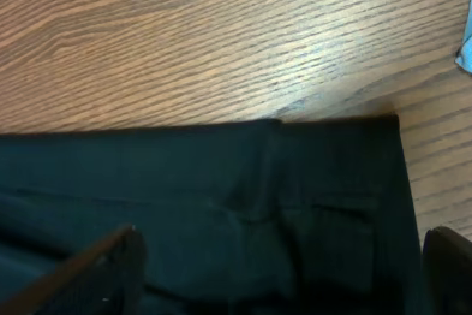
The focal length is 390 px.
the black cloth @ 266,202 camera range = 248 mm
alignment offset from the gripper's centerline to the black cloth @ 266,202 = left: 11 mm, down: 89 mm
